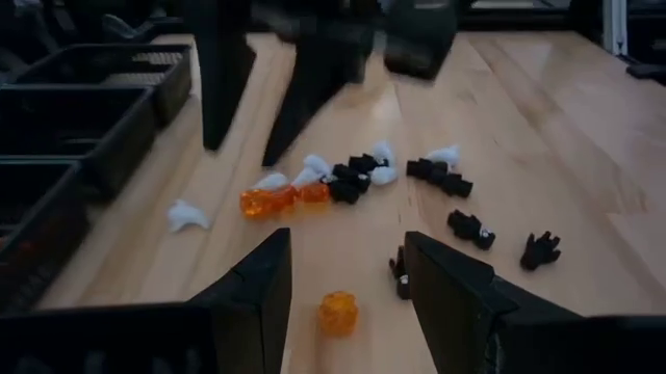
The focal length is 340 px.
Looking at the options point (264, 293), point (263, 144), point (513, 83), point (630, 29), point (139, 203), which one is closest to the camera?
point (264, 293)

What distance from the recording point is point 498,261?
0.222 meters

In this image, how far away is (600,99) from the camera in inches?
15.14

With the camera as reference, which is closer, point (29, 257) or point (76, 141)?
point (29, 257)

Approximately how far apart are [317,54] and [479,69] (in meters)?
0.354

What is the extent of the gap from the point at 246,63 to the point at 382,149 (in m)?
0.138

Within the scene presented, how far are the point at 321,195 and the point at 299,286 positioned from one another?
7.5 centimetres

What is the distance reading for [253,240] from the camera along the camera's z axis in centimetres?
23.9

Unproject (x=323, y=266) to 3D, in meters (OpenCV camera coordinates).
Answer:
(-0.008, 0.050, 0.221)

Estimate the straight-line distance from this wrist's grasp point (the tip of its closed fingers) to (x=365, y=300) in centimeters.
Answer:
10.5

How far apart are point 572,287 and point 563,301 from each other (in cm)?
1.4

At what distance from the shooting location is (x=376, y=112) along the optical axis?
14.50 inches

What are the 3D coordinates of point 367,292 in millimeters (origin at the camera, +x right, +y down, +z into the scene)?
(20, 63, 207)

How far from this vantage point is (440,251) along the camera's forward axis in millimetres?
89

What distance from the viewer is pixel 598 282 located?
0.209m

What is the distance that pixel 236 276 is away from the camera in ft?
0.232

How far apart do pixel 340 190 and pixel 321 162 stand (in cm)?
3.7

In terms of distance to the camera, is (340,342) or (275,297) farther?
(340,342)

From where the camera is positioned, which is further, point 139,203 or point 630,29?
point 630,29

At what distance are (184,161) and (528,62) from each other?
0.458 meters

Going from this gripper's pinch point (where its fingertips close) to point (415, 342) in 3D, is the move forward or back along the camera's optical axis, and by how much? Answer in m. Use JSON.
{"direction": "forward", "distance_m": 0.074}

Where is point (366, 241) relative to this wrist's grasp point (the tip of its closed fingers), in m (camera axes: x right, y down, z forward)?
(0.012, 0.017, 0.127)

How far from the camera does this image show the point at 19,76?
0.329m

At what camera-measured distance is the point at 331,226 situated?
0.810 ft

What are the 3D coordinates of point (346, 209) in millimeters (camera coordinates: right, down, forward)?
(8, 15, 260)

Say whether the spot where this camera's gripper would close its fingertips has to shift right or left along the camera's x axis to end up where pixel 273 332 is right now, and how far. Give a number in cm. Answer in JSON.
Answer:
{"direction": "left", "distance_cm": 2.4}

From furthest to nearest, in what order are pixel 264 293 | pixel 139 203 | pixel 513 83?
pixel 513 83 → pixel 139 203 → pixel 264 293
